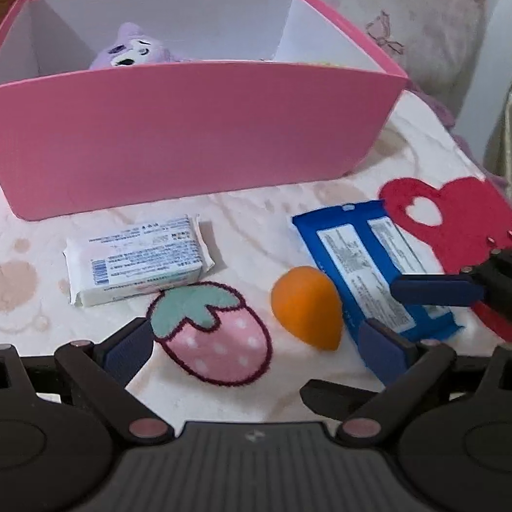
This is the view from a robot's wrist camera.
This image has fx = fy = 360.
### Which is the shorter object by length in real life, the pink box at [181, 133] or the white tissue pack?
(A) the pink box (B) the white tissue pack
B

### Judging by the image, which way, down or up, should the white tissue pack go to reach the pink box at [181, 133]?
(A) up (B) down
A

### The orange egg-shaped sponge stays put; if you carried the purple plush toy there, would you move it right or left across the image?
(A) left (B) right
B

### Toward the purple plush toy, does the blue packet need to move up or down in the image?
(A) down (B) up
B

